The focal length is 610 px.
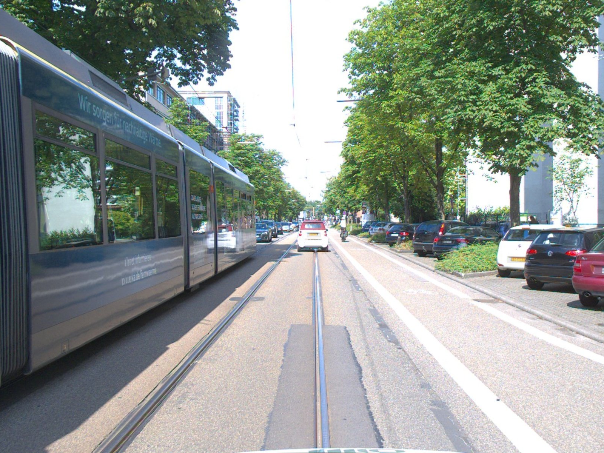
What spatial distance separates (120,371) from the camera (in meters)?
6.29

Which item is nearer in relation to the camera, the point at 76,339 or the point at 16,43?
the point at 16,43

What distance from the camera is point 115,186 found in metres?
7.55

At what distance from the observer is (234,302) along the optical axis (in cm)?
1177

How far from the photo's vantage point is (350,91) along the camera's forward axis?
33.1 m

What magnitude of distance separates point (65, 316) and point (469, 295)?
9.62m

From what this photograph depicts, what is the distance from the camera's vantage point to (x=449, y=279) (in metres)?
17.0

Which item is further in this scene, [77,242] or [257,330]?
[257,330]

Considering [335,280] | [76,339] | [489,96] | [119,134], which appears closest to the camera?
[76,339]

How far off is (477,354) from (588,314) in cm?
409

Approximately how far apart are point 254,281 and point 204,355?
8.94 m

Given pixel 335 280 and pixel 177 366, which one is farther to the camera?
pixel 335 280

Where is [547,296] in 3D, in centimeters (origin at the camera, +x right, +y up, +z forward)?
(517, -141, 1267)

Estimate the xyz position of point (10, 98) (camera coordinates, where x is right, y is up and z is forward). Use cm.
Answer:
(-238, 99, 505)

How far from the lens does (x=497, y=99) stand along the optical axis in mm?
18084

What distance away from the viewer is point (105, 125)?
7.20m

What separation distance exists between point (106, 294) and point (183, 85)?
77.9 feet

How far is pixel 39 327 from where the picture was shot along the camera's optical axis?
211 inches

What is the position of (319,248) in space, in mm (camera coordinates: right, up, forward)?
(884, -1033, 30534)

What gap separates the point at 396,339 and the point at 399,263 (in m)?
15.2

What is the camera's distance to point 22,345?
16.5 ft

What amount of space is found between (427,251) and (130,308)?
2110 centimetres

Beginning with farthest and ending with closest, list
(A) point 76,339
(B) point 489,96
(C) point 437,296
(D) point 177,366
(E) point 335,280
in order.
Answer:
(B) point 489,96
(E) point 335,280
(C) point 437,296
(D) point 177,366
(A) point 76,339
